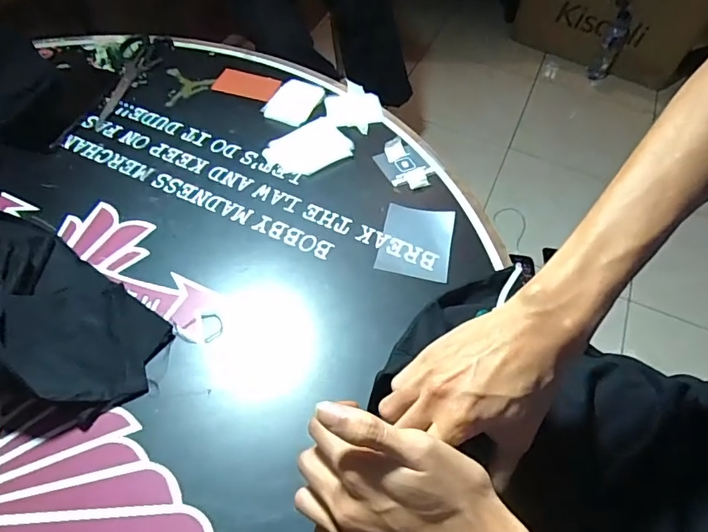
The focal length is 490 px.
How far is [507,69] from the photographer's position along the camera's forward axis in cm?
171.2

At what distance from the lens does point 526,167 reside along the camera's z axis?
56.50 inches

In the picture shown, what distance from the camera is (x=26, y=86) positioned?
65.0 cm

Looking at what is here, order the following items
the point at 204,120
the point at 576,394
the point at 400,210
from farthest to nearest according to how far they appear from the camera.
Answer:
1. the point at 204,120
2. the point at 400,210
3. the point at 576,394

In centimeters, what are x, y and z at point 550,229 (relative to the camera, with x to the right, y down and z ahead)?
(51.4, -9.6, 128.1)

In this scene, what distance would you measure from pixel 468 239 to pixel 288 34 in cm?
93.1

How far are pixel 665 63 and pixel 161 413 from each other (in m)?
1.89

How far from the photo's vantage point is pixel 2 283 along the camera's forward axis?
438mm

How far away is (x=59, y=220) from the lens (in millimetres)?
550

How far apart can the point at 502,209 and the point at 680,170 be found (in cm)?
101.5

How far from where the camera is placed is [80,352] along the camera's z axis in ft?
1.45

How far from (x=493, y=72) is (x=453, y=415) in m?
1.63

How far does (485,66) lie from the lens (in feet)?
5.59

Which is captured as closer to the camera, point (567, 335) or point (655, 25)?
point (567, 335)

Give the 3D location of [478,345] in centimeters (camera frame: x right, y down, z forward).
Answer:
(8.6, 5.5, 34.0)

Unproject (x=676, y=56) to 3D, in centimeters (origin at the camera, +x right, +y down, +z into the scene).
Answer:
(105.5, -68.6, 160.3)

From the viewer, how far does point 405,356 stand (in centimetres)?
43.0

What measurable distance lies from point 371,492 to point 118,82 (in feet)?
2.13

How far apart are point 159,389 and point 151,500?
9.1cm

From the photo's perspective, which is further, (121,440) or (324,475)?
(121,440)

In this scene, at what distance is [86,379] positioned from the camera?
16.74 inches

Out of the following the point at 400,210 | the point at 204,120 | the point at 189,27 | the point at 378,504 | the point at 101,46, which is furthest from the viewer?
the point at 189,27

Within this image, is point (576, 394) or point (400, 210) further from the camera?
point (400, 210)
